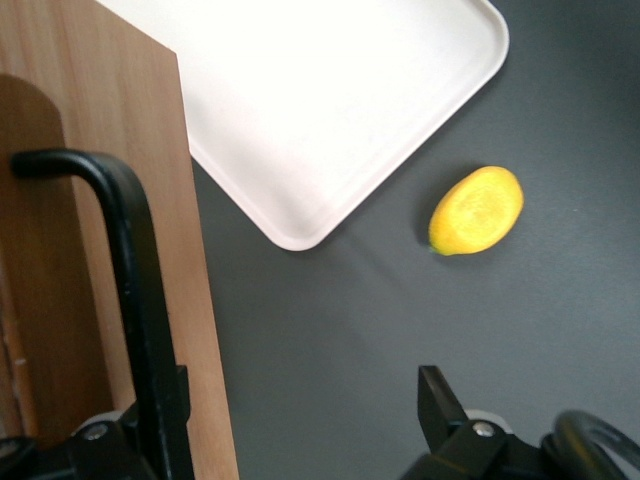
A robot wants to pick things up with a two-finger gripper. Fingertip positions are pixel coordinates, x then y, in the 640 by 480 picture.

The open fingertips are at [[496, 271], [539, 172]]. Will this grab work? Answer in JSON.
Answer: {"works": false, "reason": "slips"}

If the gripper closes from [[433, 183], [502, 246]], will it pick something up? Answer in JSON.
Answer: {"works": true}

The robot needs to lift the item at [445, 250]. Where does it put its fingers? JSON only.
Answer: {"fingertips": [[439, 181], [501, 244]]}

